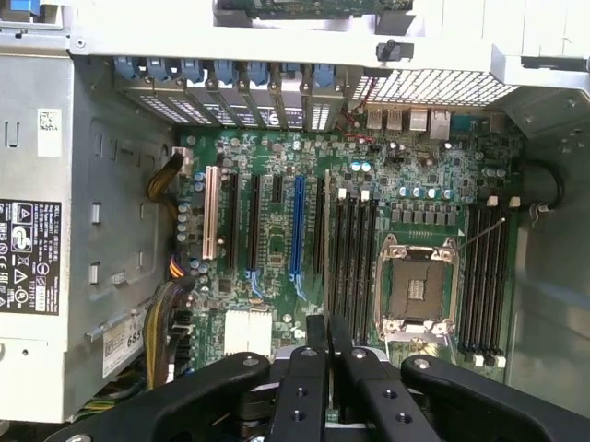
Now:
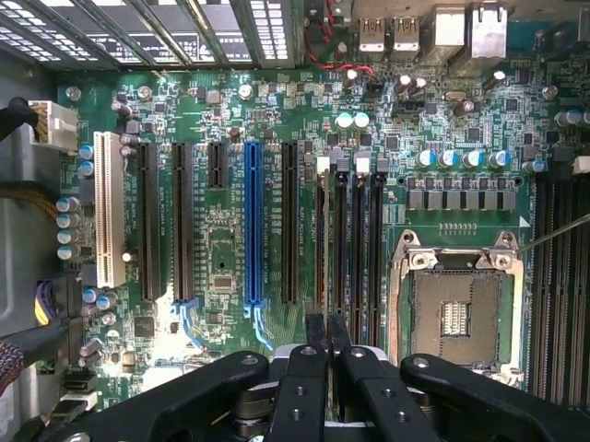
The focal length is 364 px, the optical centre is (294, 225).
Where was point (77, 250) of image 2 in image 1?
[187, 236]
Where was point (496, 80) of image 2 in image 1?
[446, 148]
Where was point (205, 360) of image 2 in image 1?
[261, 308]
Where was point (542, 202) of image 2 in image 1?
[472, 221]
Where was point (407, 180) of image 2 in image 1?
[391, 203]
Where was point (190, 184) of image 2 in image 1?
[259, 199]
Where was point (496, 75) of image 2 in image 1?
[446, 145]
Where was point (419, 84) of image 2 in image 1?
[401, 148]
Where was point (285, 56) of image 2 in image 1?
[323, 128]
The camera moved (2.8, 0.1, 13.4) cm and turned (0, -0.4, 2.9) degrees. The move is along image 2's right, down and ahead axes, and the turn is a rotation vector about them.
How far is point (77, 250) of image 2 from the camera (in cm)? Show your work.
Same point in image 1: (187, 236)
Lens distortion: small
Corrected for the turn = (187, 236) rotated by (0, 0.4, -2.9) degrees = (190, 241)
Shift in x = 190 - 77 = 113 px
Pixels from centre = 190 - 294 = -104 px
Depth = (focal length * move right - pixels from centre * move ahead) / shift = (364 * 2.8 - (-104) * 13.4) / 113 = (1019.2 - (-1393.6)) / 113 = 2412.8 / 113 = 21.4 cm
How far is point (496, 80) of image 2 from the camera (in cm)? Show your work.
Same point in image 1: (446, 148)
Lens distortion: small
Corrected for the turn = (446, 148) rotated by (0, 0.4, -2.9) degrees = (445, 140)
Shift in y = 140 - 80 = 60 px
Pixels from centre = 140 - 225 = -85 px
Depth = (focal length * move down - pixels from centre * move ahead) / shift = (364 * 0.1 - (-85) * 13.4) / 60 = (36.4 - (-1139)) / 60 = 1175.4 / 60 = 19.6 cm
